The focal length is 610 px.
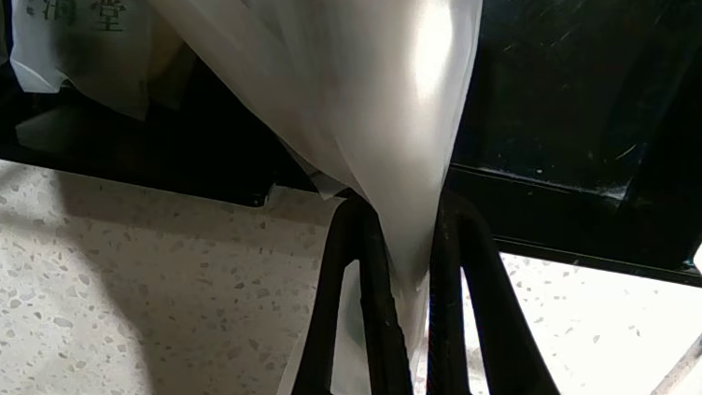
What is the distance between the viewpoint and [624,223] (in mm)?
194

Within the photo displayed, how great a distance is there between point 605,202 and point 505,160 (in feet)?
0.124

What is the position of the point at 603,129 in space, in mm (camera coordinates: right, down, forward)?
(82, -22, 199)

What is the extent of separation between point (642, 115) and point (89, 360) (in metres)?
0.222

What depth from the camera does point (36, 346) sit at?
234 millimetres

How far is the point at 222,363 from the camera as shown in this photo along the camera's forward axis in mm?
241

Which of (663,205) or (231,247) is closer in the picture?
(663,205)

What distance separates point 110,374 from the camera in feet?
0.791

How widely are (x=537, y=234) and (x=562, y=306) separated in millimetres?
69

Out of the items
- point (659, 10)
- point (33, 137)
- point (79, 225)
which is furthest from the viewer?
point (79, 225)

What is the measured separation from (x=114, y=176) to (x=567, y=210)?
5.36 inches

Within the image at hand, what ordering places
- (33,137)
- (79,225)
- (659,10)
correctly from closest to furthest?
(33,137) < (659,10) < (79,225)

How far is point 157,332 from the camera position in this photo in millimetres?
233

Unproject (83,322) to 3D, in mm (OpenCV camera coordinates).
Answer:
(-102, 48, 230)

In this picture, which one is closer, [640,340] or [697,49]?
[697,49]

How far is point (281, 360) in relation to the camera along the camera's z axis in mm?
240

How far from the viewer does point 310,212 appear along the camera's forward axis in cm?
21.4

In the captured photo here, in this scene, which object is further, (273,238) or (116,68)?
(273,238)

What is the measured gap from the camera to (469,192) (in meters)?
0.193

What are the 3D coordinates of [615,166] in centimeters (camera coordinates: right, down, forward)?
(8.9, -1.0, 20.4)

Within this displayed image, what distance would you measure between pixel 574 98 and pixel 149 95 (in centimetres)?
13.1

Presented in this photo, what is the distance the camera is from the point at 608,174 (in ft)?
0.674
